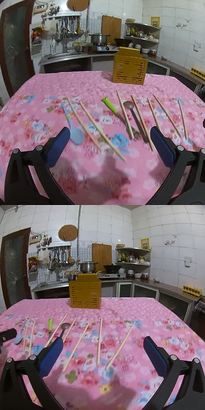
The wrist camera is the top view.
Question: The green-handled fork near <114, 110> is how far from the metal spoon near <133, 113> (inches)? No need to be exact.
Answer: 2

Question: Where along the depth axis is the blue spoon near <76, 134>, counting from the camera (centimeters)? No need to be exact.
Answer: 21

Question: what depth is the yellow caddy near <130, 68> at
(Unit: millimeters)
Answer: 396

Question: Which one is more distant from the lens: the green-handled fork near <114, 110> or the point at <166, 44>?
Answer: point at <166, 44>

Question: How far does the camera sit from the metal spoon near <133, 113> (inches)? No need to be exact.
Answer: 11

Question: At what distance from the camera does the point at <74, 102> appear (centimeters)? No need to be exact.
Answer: 31

